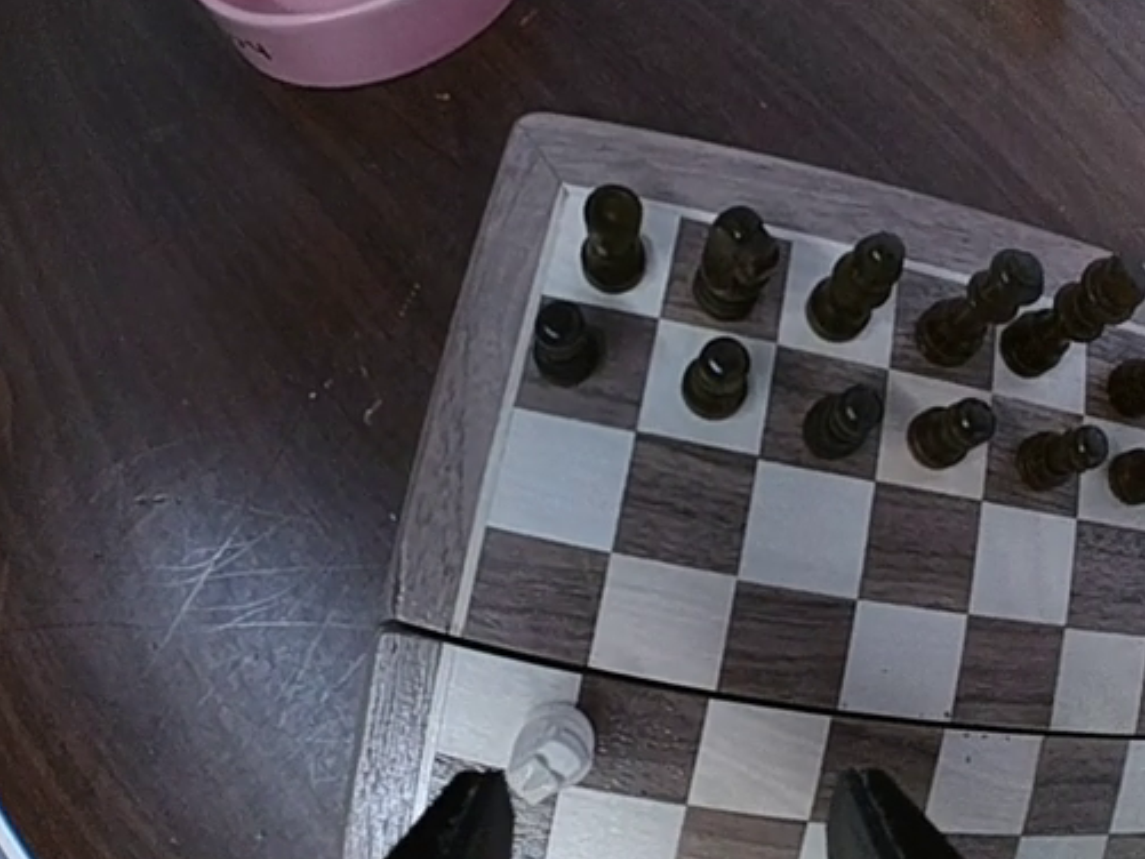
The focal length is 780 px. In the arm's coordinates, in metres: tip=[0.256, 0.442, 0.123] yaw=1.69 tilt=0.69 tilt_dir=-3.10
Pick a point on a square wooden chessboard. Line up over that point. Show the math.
Square wooden chessboard: pixel (670, 563)
Spot straight below the gripper: (650, 724)
Gap right in the image: about 0.006 m
Gap up in the image: about 0.039 m
Image right, in the arm's axes = (cos(yaw), sin(yaw)) = (cos(1.69), sin(1.69)) = (-0.119, 0.993)
Image up, in the arm's axes = (-sin(yaw), cos(yaw)) = (-0.993, -0.119)
Move = gap right * image right + gap up * image up = 0.006 * (-0.119, 0.993) + 0.039 * (-0.993, -0.119) = (-0.039, 0.001) m
Goal = tip + move = (0.256, 0.442) + (-0.039, 0.001) = (0.217, 0.443) m
Length of the move = sqrt((-0.039)^2 + 0.001^2) = 0.039 m
Lined up already (within 0.02 m)? 0.039 >= 0.02, so no
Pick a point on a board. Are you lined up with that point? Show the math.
Board: pixel (604, 531)
Spot straight below the gripper: (650, 724)
Gap right in the image: about -0.010 m
Gap up in the image: about 0.046 m
Image right, in the arm's axes = (cos(yaw), sin(yaw)) = (cos(1.69), sin(1.69)) = (-0.119, 0.993)
Image up, in the arm's axes = (-sin(yaw), cos(yaw)) = (-0.993, -0.119)
Move = gap right * image right + gap up * image up = -0.010 * (-0.119, 0.993) + 0.046 * (-0.993, -0.119) = (-0.044, -0.015) m
Goal = tip + move = (0.256, 0.442) + (-0.044, -0.015) = (0.212, 0.427) m
Length of the move = sqrt((-0.044)^2 + (-0.015)^2) = 0.046 m
Lined up (within 0.02 m)? 0.046 >= 0.02, so no
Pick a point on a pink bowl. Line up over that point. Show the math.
Pink bowl: pixel (318, 28)
Spot straight below the gripper: (650, 724)
Gap right in the image: about -0.098 m
Gap up in the image: about 0.191 m
Image right, in the arm's axes = (cos(yaw), sin(yaw)) = (cos(1.69), sin(1.69)) = (-0.119, 0.993)
Image up, in the arm's axes = (-sin(yaw), cos(yaw)) = (-0.993, -0.119)
Move = gap right * image right + gap up * image up = -0.098 * (-0.119, 0.993) + 0.191 * (-0.993, -0.119) = (-0.178, -0.120) m
Goal = tip + move = (0.256, 0.442) + (-0.178, -0.120) = (0.078, 0.322) m
Length of the move = sqrt((-0.178)^2 + (-0.120)^2) = 0.215 m
Lined up already (within 0.02 m)? 0.215 >= 0.02, so no
